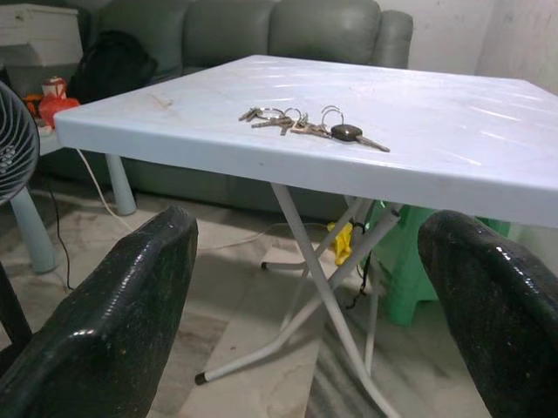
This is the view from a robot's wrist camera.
the point at <384, 131> z-depth	446 millimeters
range to the point at <454, 192>	347 millimeters
the point at <193, 118> depth value	470 millimeters
